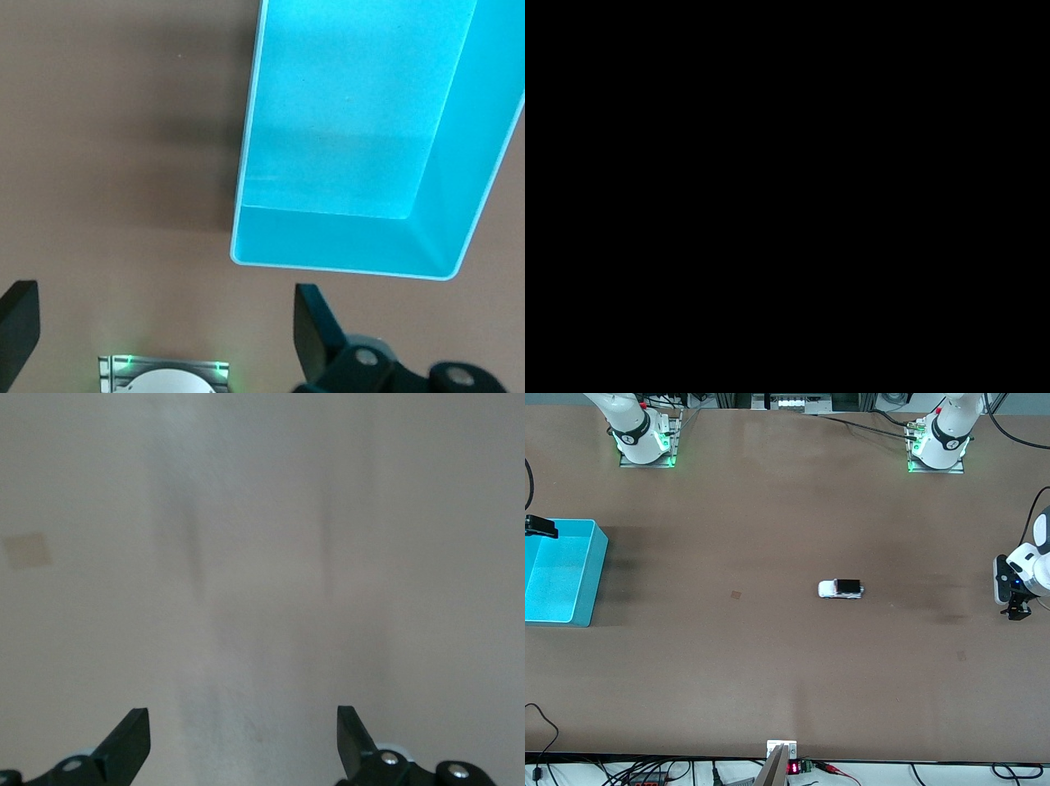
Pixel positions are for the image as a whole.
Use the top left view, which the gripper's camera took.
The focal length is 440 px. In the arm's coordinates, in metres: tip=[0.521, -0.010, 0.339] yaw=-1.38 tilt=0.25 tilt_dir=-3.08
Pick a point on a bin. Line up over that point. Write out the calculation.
Bin: at (471, 89)
Going straight down, the gripper lands at: (196, 81)
Error right in the image ≈ 0.282 m
Error up in the image ≈ 0.000 m
Image right, in the arm's axes = (cos(yaw), sin(yaw)) = (cos(-1.38), sin(-1.38)) = (0.190, -0.982)
Image up, in the arm's axes = (-sin(yaw), cos(yaw)) = (0.982, 0.190)
Move = error right × image right + error up × image up = 0.282 × (0.190, -0.982) + 0.000 × (0.982, 0.190) = (0.054, -0.277) m
Goal = tip + move = (0.521, -0.010) + (0.054, -0.277) = (0.575, -0.287) m
Distance to move = √(0.054² + (-0.277)²) = 0.282 m
Already lined up (within 0.02 m)? 0.282 ≥ 0.02, so no
